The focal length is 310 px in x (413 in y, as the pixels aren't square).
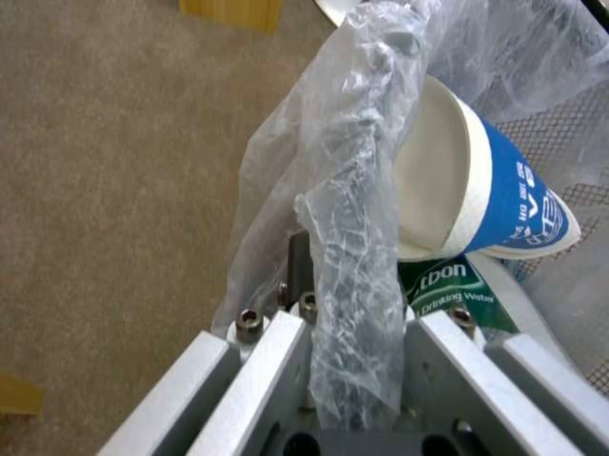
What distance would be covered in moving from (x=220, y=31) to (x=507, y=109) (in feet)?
2.43

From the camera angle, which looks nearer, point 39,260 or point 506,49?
point 506,49

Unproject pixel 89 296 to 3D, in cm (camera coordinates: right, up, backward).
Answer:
(-31.8, -7.5, -45.8)

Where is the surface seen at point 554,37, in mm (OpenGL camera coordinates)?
(123, 70, -149)

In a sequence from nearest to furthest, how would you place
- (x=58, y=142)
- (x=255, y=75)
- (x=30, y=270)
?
(x=30, y=270) → (x=58, y=142) → (x=255, y=75)

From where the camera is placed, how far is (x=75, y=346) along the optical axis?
430mm

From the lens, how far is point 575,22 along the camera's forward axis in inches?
5.68

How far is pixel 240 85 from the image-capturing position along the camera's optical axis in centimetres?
71.5

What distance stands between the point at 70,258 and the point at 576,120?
1.947 ft

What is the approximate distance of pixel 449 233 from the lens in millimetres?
114

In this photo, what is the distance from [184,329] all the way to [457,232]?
0.45 meters

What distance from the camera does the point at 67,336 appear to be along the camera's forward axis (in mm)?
432

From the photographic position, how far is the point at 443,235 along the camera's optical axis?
4.55 inches

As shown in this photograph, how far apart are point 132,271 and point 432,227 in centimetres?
49.1

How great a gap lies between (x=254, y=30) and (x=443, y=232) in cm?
79.0

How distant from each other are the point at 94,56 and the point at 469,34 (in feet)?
2.44

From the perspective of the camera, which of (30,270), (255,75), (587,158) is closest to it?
(587,158)

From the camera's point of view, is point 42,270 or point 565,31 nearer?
point 565,31

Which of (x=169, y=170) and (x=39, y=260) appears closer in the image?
(x=39, y=260)

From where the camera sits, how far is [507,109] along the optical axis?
6.76 inches

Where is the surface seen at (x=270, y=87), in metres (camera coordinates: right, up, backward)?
(-0.077, 0.256, -0.739)

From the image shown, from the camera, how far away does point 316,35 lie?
85.8cm

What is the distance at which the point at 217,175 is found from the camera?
24.08 inches
